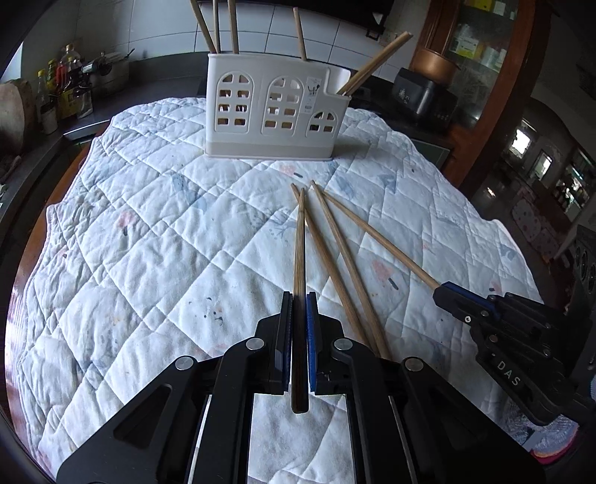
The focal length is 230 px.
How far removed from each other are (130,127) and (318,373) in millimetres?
505

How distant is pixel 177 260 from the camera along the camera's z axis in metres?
0.178

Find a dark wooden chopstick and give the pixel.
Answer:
(300, 242)

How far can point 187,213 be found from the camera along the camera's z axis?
21.4 cm

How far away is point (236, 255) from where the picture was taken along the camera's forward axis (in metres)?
0.196

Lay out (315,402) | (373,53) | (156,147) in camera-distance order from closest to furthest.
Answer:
(315,402) → (156,147) → (373,53)

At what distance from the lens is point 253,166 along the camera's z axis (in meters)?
0.291

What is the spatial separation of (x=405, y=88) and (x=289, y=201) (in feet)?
3.262

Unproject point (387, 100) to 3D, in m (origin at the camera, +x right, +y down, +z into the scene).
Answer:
(0.483, -0.778, 1.039)

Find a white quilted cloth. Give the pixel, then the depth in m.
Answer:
(148,242), 0.181 m

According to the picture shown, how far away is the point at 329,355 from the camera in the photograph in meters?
0.079

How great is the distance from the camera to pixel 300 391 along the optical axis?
0.083 meters

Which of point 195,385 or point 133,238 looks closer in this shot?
point 195,385

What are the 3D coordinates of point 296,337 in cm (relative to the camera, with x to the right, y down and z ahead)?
(-0.2, 4.5, 9.9)

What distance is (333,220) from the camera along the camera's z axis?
247mm

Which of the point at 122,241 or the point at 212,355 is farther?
the point at 122,241

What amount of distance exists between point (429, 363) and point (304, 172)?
0.889 ft

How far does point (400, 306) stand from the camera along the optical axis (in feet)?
0.642

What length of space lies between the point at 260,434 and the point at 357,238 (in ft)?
0.670
